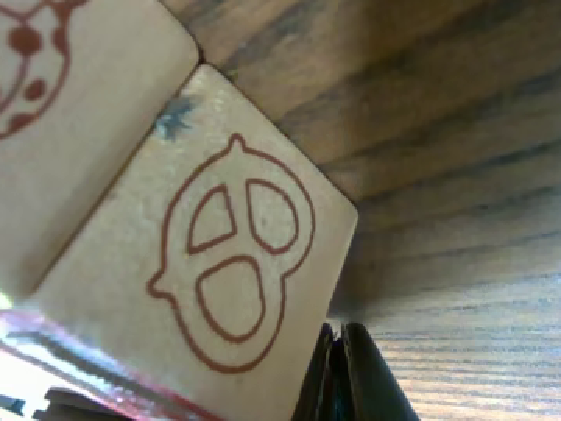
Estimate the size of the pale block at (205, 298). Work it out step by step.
True size: about 3.0 cm
Edges: (148, 378), (306, 159)
Size in pixels = sqrt((306 - 148)^2 + (378 - 159)^2) = 270 px
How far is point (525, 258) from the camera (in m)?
0.066
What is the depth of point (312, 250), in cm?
6.3
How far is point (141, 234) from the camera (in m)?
0.048
